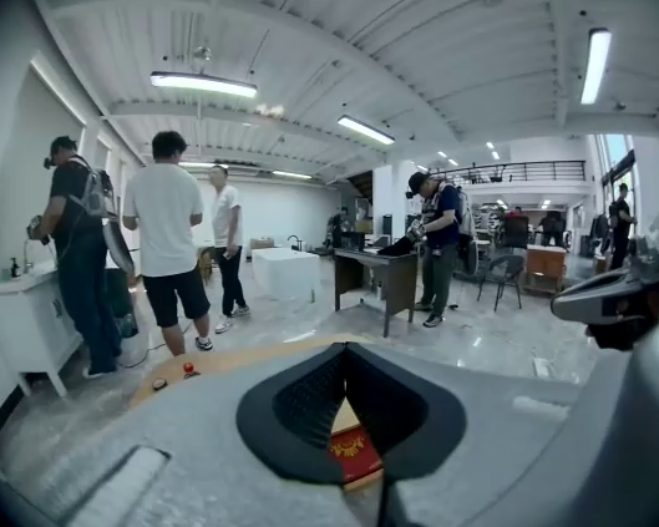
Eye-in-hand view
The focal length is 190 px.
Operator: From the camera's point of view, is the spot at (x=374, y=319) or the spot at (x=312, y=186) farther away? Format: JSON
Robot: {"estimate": "spot at (x=312, y=186)"}
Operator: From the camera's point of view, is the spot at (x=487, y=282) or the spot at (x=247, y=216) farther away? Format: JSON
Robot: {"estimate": "spot at (x=247, y=216)"}
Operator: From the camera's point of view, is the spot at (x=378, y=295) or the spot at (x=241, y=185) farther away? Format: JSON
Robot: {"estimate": "spot at (x=241, y=185)"}
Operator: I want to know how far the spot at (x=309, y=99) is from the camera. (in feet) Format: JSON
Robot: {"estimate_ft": 7.2}
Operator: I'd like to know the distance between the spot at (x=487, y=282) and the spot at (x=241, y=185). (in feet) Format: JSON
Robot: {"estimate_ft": 21.3}
